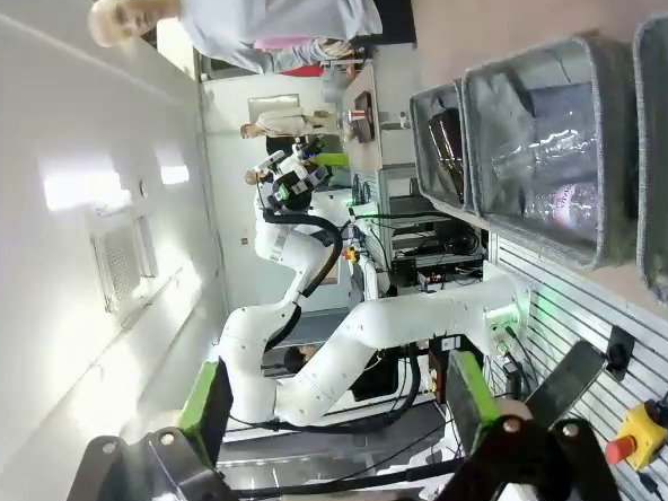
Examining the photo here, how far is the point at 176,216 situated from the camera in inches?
160.42

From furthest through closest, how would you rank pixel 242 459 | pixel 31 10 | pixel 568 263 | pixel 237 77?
1. pixel 237 77
2. pixel 242 459
3. pixel 31 10
4. pixel 568 263

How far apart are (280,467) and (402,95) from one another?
307.6cm

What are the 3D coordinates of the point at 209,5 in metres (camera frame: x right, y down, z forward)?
(-0.318, -0.632, 0.876)

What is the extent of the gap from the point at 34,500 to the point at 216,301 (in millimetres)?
3912

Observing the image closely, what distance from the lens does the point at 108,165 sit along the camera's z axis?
2.645 metres

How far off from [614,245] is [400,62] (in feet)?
8.909

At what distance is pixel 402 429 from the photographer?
3201 mm

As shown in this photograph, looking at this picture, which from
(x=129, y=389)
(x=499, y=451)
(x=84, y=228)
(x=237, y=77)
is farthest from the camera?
(x=237, y=77)

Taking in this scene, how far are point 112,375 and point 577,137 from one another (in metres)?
2.861

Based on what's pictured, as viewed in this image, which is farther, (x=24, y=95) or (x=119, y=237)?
(x=119, y=237)

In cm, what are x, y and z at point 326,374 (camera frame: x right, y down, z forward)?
(-1.7, 28.5, 90.7)

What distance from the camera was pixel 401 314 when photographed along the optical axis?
90.2cm

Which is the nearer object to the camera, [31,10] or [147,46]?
[31,10]

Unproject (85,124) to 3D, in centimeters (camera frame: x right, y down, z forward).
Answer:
(-169.4, -86.4, 231.4)

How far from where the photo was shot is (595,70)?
26.3 cm

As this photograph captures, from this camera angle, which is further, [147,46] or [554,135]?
[147,46]

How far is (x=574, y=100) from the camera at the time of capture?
1.361 ft

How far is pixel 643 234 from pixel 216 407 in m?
0.321

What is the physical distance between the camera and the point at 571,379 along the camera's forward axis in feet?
1.782

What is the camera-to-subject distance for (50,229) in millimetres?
1896

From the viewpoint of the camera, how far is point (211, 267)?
5.159 m

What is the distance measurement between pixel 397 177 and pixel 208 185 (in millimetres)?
3183
